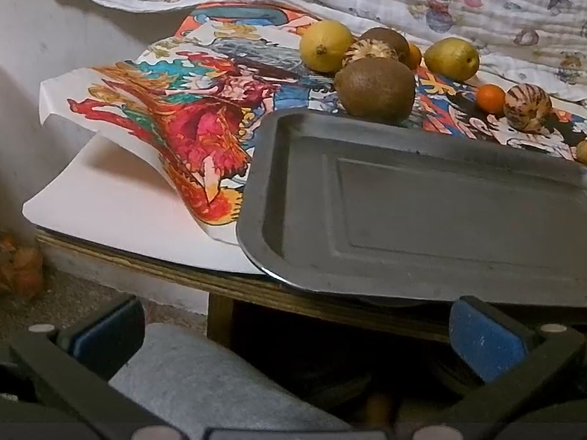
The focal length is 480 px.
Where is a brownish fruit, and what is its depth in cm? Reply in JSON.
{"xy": [377, 89], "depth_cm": 37.4}
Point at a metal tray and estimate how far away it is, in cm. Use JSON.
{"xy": [352, 205], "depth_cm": 27.6}
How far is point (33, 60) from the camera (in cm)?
74.2
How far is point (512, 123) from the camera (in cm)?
44.7
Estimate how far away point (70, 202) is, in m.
0.240
